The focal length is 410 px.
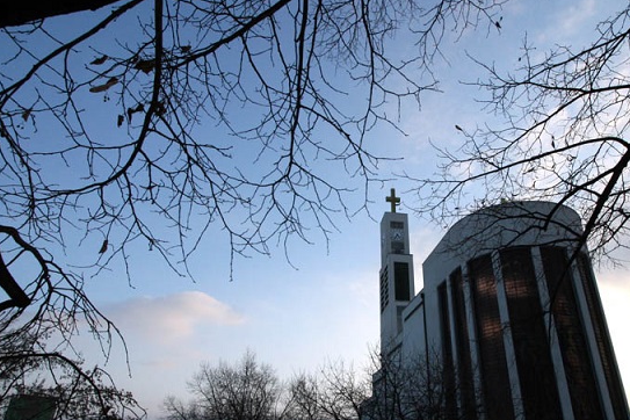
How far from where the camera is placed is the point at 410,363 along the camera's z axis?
969 inches

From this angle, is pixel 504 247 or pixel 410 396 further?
pixel 410 396

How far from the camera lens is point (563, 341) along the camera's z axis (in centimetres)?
2128

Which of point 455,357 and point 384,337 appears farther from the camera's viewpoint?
point 384,337

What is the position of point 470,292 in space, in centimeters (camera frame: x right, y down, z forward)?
(989, 529, 2441)

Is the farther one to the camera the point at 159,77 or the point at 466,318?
the point at 466,318

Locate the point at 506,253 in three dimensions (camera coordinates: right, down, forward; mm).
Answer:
(2109, 484, 4217)

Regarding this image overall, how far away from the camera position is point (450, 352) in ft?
85.8

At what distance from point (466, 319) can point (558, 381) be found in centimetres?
638

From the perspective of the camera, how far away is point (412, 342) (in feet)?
109

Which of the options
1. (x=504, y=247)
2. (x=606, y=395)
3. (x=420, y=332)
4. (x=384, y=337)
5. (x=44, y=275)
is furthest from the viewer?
(x=384, y=337)

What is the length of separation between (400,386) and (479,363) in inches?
457

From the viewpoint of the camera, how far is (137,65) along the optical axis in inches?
94.4

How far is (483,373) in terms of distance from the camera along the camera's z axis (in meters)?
22.2

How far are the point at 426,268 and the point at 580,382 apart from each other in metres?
13.9

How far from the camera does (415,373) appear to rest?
1682 centimetres

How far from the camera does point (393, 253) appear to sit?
43513 mm

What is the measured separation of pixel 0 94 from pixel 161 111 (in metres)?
0.73

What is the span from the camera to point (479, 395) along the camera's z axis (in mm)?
16321

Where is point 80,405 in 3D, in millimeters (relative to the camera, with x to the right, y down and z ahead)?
(-1420, 1221, 2639)

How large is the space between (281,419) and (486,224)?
48.7 feet

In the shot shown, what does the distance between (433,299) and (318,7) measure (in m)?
29.7

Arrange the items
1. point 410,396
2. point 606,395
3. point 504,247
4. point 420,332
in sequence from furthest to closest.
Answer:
point 420,332
point 606,395
point 410,396
point 504,247
